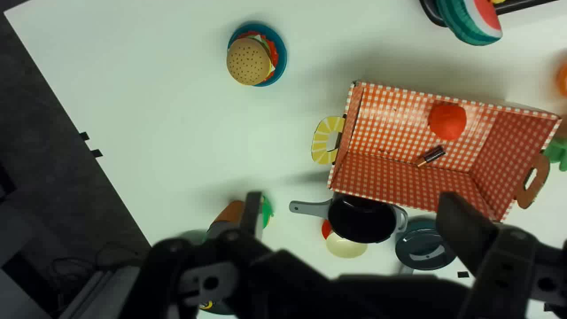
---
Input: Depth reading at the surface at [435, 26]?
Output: Close to 46 cm.
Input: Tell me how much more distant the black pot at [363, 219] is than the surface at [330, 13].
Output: My estimate is 12 cm.
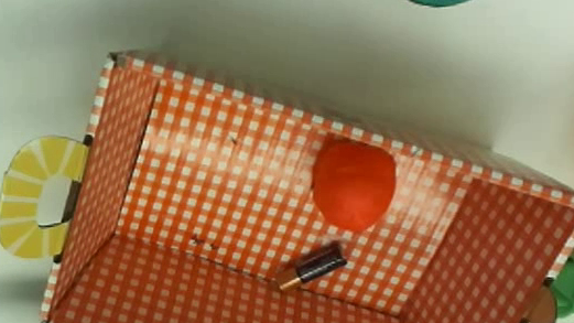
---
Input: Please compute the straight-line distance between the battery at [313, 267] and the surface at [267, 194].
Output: Best guess: 6 cm.
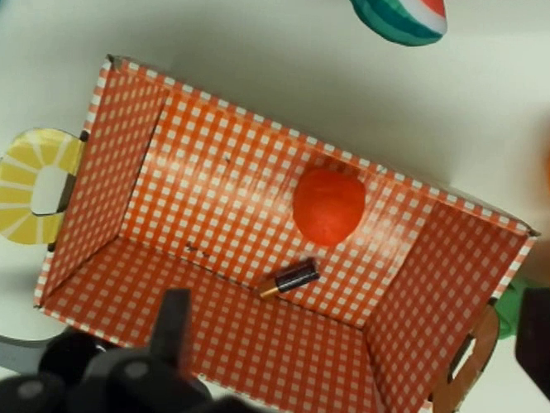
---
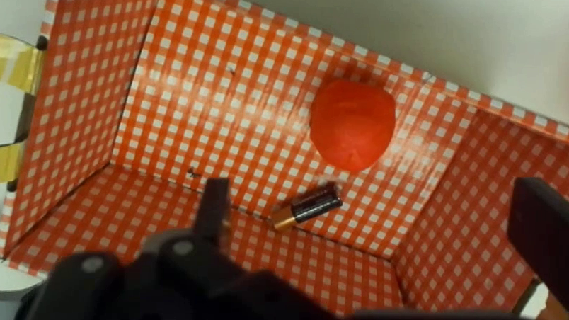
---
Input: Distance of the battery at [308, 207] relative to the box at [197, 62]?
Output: My estimate is 12 cm.
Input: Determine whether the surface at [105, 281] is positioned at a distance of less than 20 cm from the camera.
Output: Yes.
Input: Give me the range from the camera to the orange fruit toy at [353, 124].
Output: Roughly 29 cm.
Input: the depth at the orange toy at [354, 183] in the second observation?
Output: Maybe 50 cm.
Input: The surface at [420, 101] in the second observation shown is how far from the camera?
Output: About 53 cm.
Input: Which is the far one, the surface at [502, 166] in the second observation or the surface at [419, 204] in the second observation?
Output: The surface at [419, 204] in the second observation is the farther one.
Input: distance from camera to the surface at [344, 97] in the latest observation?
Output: Somewhere near 30 cm.
